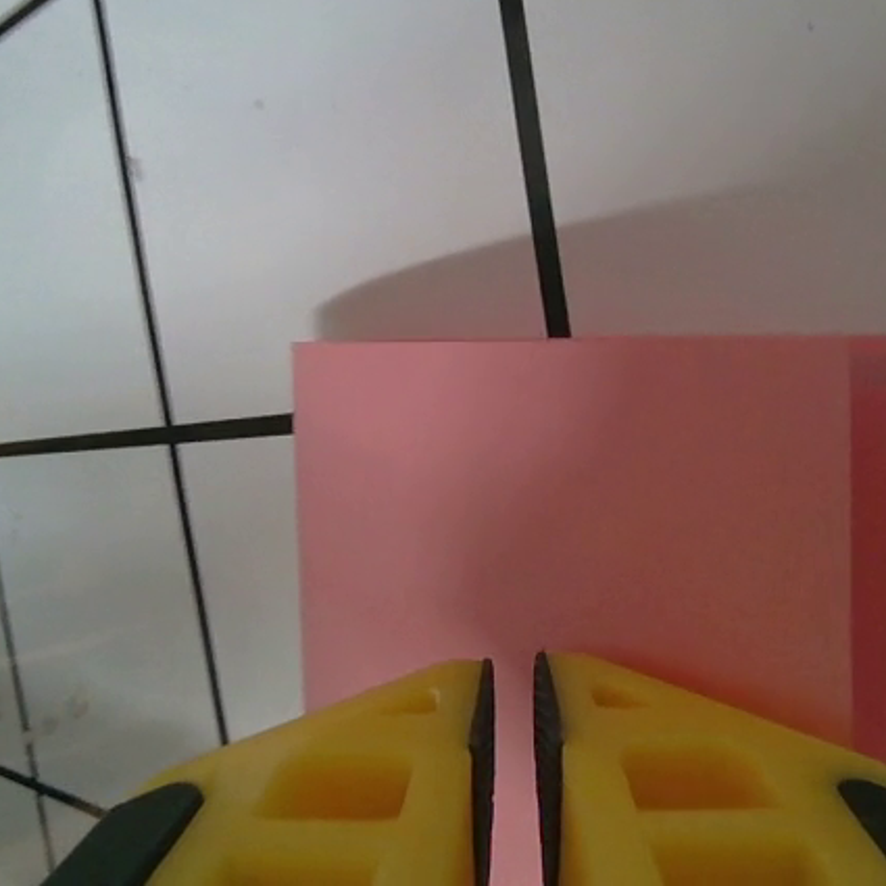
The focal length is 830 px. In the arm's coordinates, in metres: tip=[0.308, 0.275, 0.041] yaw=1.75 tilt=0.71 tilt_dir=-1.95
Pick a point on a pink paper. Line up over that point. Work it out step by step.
Pink paper: at (661, 505)
Spot straight below the gripper: (525, 692)
Error right in the picture ≈ 0.015 m
Error up in the picture ≈ 0.023 m
Picture right, in the arm's axes = (cos(yaw), sin(yaw)) = (cos(1.75), sin(1.75)) = (-0.178, 0.984)
Picture up, in the arm's axes = (-sin(yaw), cos(yaw)) = (-0.984, -0.178)
Move = error right · picture right + error up · picture up = 0.015 · (-0.178, 0.984) + 0.023 · (-0.984, -0.178) = (-0.025, 0.011) m
New position = tip + move = (0.308, 0.275) + (-0.025, 0.011) = (0.283, 0.286) m
Distance to move = √((-0.025)² + 0.011²) = 0.027 m
Lined up before the move (within 0.02 m)? 0.027 ≥ 0.02, so no
